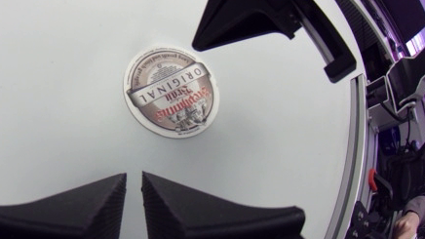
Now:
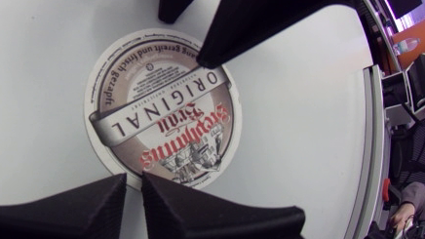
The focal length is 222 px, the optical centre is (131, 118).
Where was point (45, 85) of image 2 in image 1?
[101, 72]
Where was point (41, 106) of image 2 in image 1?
[99, 82]
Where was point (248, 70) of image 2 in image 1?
[224, 69]
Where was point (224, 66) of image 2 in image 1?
[205, 64]
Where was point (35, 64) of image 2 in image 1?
[96, 61]
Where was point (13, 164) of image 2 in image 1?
[80, 112]
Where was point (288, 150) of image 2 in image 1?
[258, 122]
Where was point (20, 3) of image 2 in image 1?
[84, 27]
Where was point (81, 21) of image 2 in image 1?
[121, 40]
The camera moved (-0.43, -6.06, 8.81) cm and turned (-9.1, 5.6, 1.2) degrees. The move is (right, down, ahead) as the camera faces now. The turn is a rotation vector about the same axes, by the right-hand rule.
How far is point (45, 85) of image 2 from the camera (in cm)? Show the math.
In image 1: (101, 72)
Lens distortion: too large to triangulate
Depth ≈ 11.4 cm
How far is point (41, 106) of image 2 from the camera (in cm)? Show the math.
In image 1: (99, 82)
Lens distortion: too large to triangulate
Depth ≈ 11.2 cm
